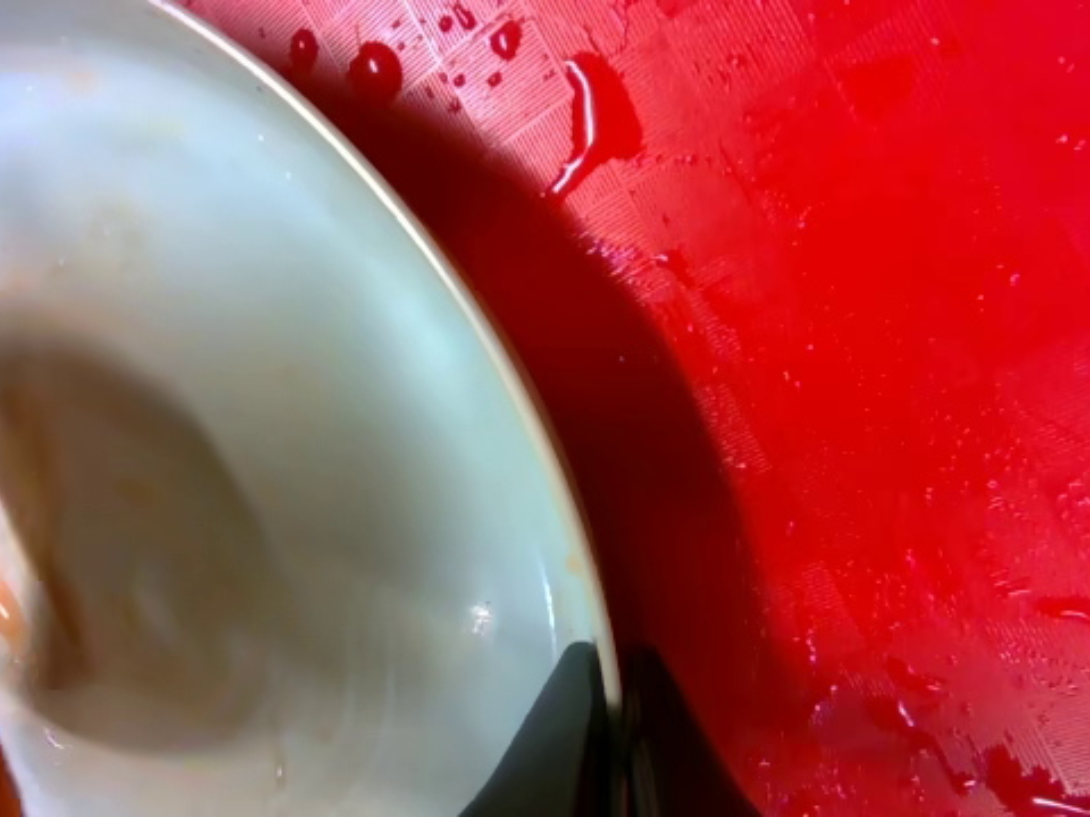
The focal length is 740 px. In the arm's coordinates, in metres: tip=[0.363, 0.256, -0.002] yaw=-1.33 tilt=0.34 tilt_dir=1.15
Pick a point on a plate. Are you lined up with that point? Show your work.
Plate: pixel (273, 593)
Going straight down, the gripper lands at: (622, 653)
Gap right in the image ≈ -0.057 m
Gap up in the image ≈ 0.001 m
Image right, in the arm's axes = (cos(yaw), sin(yaw)) = (cos(-1.33), sin(-1.33)) = (0.238, -0.971)
Image up, in the arm's axes = (-sin(yaw), cos(yaw)) = (0.971, 0.238)
Move = gap right × image right + gap up × image up = -0.057 × (0.238, -0.971) + 0.001 × (0.971, 0.238) = (-0.013, 0.056) m
Target = tip + move = (0.363, 0.256) + (-0.013, 0.056) = (0.350, 0.312) m
Distance to move = √((-0.013)² + 0.056²) = 0.057 m
Lined up (within 0.02 m)? 0.057 ≥ 0.02, so no
